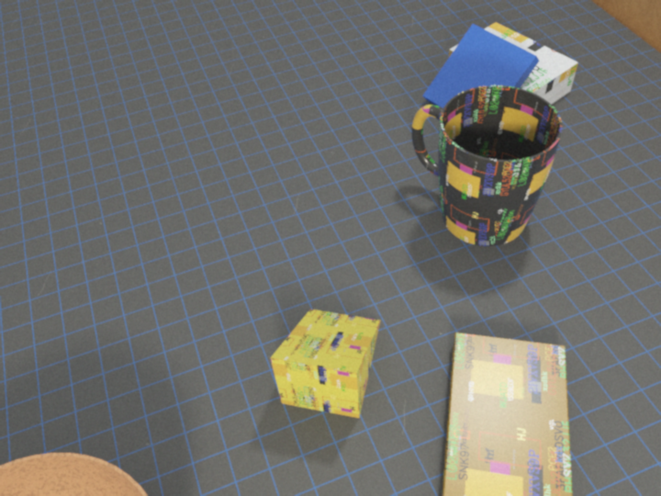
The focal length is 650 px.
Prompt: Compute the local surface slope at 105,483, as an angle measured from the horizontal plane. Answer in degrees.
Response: 75

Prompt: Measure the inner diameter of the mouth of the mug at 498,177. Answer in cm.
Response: 8.8

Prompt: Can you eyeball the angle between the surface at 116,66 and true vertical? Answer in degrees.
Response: 90

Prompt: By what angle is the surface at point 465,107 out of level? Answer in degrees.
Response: 89

